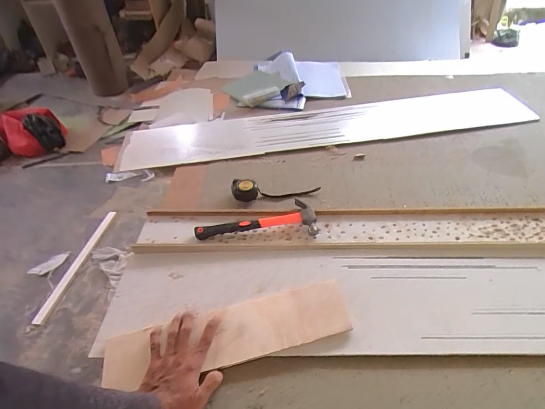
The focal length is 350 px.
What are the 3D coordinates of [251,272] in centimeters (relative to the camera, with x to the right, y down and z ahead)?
(-4.1, 13.5, 70.7)

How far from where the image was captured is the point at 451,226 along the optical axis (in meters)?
0.737

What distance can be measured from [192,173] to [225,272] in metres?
0.380

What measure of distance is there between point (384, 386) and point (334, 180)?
49.8cm

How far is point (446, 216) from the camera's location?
2.492 ft

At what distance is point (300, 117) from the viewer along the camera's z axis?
1128 mm

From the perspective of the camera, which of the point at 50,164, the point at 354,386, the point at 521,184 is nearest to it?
the point at 354,386

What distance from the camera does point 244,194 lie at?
2.835ft

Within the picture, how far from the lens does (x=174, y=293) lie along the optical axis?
0.697m

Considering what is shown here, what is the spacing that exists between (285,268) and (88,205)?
1.718 m

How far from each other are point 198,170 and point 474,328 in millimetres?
754

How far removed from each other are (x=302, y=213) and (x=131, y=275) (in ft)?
1.220

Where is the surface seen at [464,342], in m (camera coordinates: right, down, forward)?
(0.326, 0.234, 0.574)

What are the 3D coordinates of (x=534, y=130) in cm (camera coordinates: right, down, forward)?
(77.4, -21.8, 98.6)

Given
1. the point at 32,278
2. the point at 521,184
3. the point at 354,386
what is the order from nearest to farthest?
the point at 354,386 < the point at 521,184 < the point at 32,278

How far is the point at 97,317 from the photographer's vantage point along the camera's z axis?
1566mm

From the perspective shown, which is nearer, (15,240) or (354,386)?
(354,386)

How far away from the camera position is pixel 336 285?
66.2cm

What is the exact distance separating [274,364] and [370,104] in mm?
880

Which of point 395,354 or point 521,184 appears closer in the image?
point 395,354

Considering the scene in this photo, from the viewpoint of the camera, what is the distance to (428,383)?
544 millimetres

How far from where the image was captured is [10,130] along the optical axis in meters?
2.389

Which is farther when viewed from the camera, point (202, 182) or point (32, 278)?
point (32, 278)
